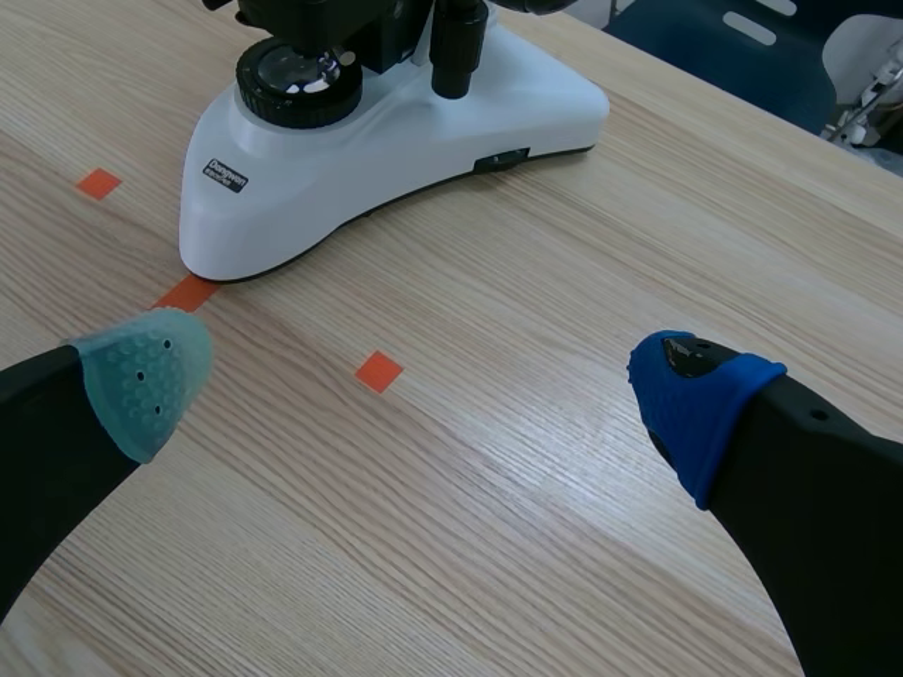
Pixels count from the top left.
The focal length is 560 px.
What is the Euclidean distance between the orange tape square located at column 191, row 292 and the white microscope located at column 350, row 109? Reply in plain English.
Just about 13.6 centimeters.

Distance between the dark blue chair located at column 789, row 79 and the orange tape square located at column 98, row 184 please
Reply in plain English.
Approximately 109.7 centimeters.

